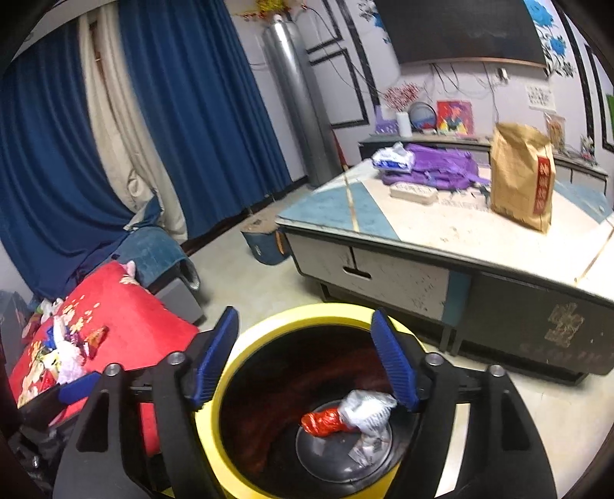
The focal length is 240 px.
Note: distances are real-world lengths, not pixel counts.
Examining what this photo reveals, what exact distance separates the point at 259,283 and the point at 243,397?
3.382ft

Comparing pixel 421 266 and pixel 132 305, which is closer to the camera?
pixel 132 305

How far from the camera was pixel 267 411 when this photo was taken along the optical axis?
0.33 m

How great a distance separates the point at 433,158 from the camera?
0.77 metres

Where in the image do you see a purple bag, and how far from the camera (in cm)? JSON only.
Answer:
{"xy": [441, 167], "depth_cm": 70.3}

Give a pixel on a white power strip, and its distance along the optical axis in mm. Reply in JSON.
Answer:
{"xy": [413, 192], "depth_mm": 652}

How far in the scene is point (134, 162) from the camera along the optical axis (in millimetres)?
1313

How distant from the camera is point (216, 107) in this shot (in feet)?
5.49

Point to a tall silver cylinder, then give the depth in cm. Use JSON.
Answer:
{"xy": [296, 96], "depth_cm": 185.7}

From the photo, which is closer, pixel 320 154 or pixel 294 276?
pixel 294 276

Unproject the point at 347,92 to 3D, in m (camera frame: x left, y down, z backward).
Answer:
(-0.405, -1.531, -1.855)

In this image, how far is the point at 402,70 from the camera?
1.38 meters

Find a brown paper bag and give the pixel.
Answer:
[522, 177]

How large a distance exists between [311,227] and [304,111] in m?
1.73

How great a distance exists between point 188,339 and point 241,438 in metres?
0.16

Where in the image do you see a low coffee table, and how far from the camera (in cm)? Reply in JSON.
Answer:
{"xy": [453, 230], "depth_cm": 49.2}

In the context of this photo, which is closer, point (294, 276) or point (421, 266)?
point (421, 266)

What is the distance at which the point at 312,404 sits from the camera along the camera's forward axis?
396 millimetres

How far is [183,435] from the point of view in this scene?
1.67 inches

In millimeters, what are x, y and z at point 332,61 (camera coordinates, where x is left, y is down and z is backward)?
(-262, -1830, -1704)

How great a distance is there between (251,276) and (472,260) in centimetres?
120.0

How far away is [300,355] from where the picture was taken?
1.110ft
